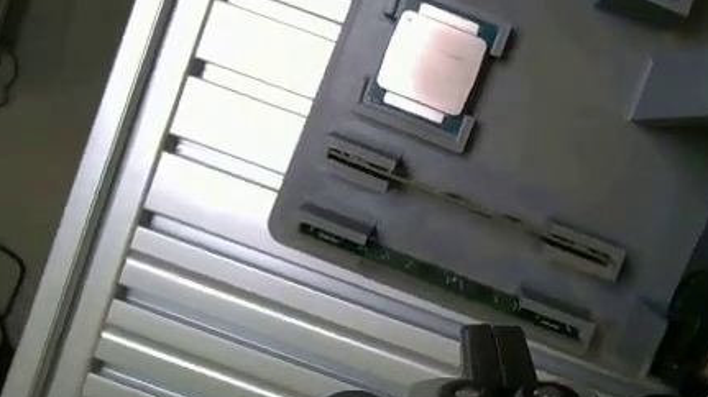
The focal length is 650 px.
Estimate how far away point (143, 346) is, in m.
0.324
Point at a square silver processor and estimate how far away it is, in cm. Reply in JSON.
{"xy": [432, 59], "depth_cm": 29.3}
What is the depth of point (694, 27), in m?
0.304
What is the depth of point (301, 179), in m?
0.312
